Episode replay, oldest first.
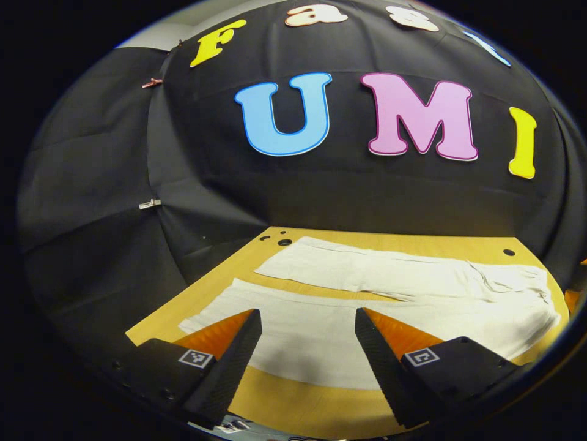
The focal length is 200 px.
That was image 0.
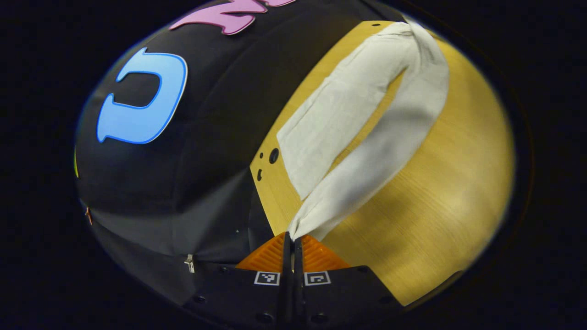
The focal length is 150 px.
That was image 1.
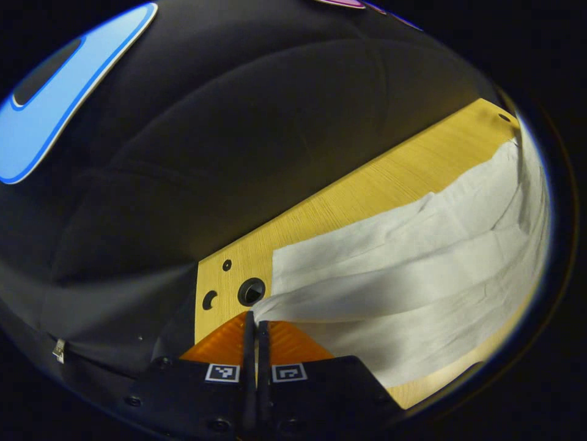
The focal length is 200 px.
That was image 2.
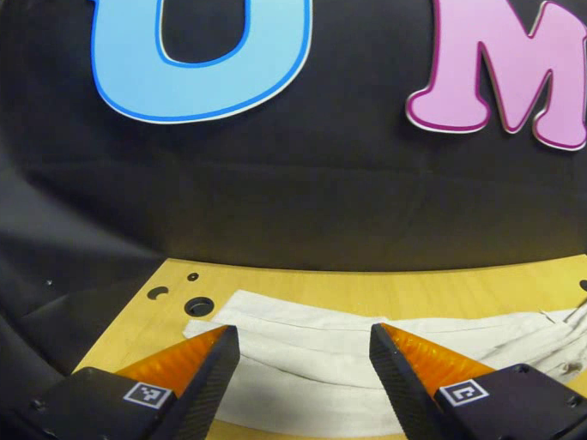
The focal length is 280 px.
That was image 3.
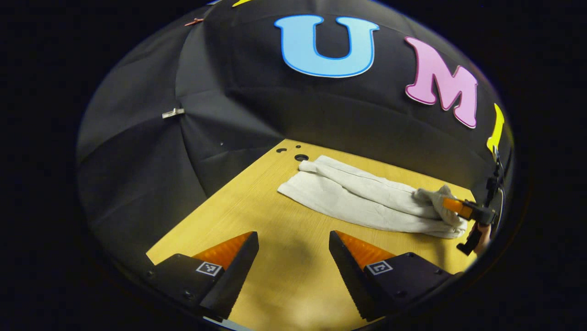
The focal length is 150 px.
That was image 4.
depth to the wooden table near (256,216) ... 33 centimeters
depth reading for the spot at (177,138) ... 52 centimeters
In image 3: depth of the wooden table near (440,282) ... 49 centimeters
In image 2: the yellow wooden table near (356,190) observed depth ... 33 centimeters
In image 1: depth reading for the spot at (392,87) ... 20 centimeters
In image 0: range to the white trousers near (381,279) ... 44 centimeters
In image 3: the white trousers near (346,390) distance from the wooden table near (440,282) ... 32 centimeters
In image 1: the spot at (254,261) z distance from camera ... 8 centimeters
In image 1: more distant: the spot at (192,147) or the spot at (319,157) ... the spot at (192,147)
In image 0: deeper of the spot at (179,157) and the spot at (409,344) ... the spot at (179,157)
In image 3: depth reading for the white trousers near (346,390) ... 29 centimeters
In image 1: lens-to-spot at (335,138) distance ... 30 centimeters
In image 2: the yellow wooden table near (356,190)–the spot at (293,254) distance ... 17 centimeters
